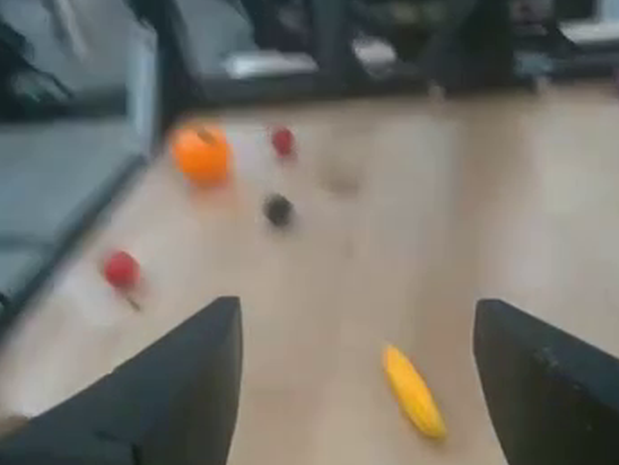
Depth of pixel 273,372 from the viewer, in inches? roughly 13.8 inches
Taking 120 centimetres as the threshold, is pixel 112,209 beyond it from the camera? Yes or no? no
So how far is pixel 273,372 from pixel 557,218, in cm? roughly 23.7 centimetres
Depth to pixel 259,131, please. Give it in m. roughly 0.648 metres
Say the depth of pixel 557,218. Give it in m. roughly 0.425 metres
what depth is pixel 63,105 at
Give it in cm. roughly 76.4 centimetres
